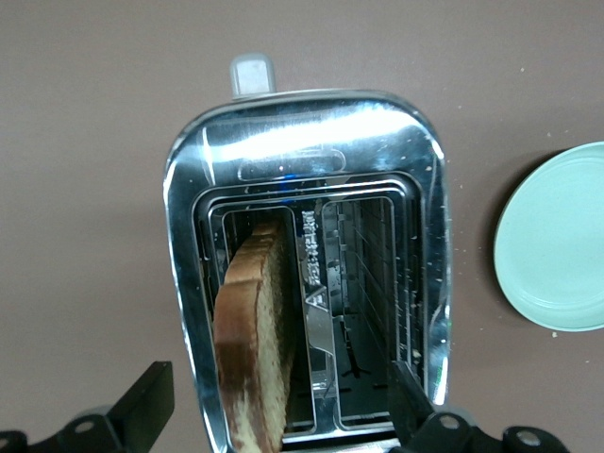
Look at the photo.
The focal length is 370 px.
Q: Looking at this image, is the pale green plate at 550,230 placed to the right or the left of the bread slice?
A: right
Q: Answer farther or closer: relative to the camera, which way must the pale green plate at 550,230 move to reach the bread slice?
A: closer
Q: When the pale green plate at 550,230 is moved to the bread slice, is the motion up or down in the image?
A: down
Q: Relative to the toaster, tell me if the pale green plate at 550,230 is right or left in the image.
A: right
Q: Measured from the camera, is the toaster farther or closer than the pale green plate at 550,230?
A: closer
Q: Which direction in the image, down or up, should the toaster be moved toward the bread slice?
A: down
